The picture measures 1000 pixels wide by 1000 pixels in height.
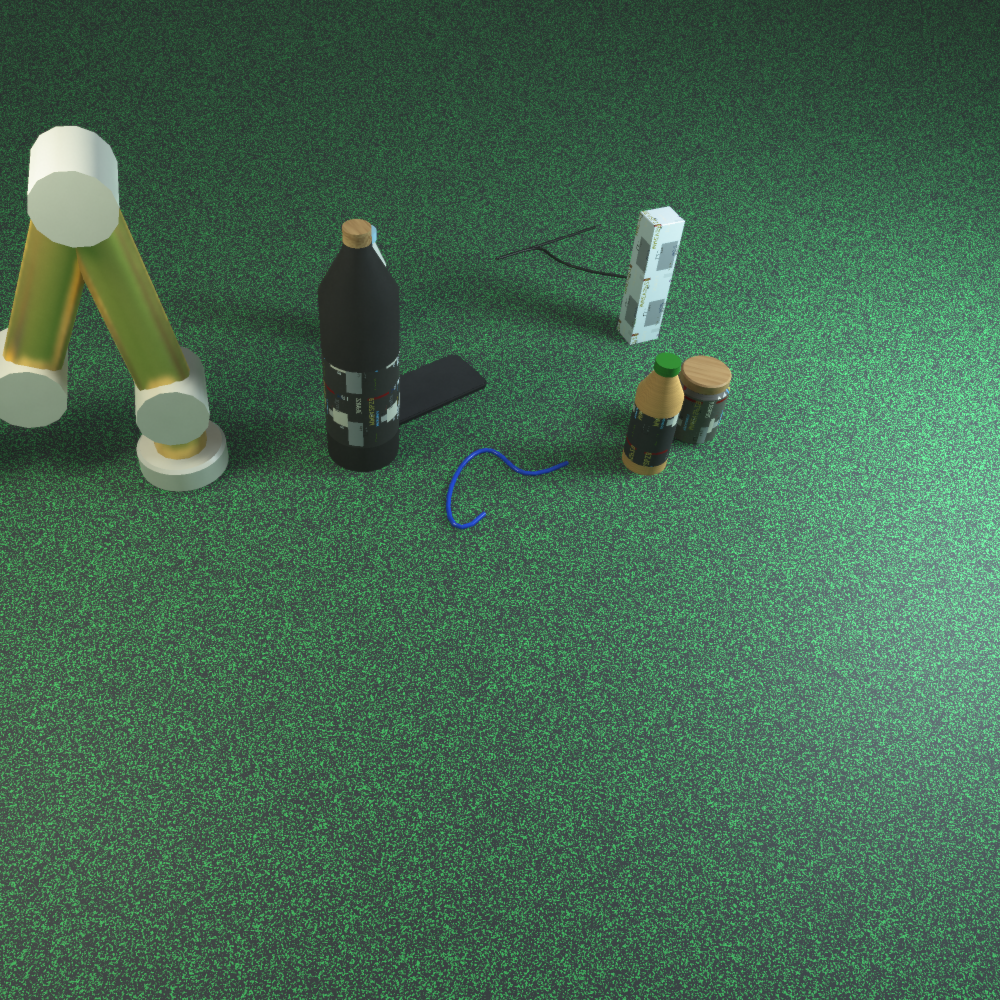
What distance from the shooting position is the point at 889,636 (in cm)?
111.8

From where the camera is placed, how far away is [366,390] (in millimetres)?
1139

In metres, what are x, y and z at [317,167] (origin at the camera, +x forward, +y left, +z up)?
(1.723, 0.310, 0.566)

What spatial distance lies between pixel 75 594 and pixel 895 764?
0.862 meters

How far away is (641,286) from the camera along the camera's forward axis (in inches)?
54.19

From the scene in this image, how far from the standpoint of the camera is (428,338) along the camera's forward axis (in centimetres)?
142.2

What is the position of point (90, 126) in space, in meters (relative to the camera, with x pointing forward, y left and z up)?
(1.761, 0.712, 0.649)

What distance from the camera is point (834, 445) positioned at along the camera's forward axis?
1331mm

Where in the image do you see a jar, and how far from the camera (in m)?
(702, 398), 1.251 m

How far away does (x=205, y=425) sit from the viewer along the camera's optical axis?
44.59 inches

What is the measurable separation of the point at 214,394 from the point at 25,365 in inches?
11.10

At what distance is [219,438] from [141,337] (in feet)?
0.619

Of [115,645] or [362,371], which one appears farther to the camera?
[362,371]

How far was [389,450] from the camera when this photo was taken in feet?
4.030

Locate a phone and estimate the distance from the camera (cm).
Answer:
(436, 386), 134.0 cm

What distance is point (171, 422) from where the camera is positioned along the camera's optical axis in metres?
1.117

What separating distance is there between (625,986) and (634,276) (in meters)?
0.898

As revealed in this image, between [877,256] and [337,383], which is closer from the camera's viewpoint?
[337,383]

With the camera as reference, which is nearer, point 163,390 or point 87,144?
point 87,144
